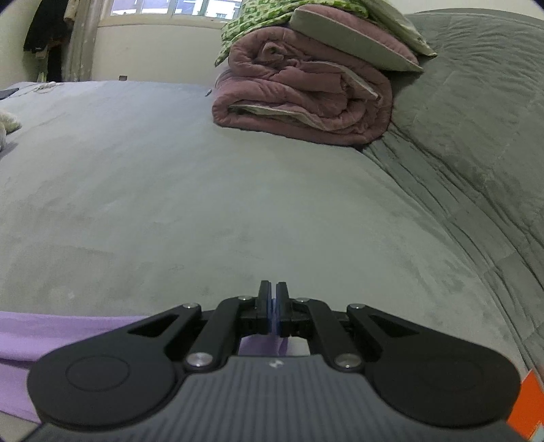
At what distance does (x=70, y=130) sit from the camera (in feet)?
1.285

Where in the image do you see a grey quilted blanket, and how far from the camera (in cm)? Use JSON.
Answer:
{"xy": [476, 142], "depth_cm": 37.5}

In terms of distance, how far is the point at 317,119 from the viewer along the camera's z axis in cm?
62.1

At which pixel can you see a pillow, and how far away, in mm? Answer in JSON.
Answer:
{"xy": [353, 37], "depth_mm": 489}

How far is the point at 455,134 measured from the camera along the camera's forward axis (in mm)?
429

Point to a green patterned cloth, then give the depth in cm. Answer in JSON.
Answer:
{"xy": [261, 20], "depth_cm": 52.4}

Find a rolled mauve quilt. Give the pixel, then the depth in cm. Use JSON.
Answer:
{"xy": [302, 98], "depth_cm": 59.4}

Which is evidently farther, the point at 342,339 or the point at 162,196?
the point at 162,196

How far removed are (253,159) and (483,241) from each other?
0.446 meters

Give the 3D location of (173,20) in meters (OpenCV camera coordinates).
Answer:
(-0.866, -1.755, 1.487)

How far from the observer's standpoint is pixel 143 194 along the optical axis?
28.6 cm

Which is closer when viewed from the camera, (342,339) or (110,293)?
(342,339)

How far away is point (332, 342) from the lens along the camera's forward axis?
0.063 meters

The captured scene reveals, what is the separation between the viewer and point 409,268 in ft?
0.948

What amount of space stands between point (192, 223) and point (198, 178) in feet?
0.343

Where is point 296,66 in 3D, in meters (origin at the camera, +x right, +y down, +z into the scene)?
(0.059, -0.415, 0.562)

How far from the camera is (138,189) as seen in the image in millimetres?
290

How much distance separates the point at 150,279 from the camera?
0.194 meters

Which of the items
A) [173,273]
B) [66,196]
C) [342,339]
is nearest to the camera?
[342,339]

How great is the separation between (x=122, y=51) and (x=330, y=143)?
7.111 ft

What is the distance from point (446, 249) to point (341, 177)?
242 mm
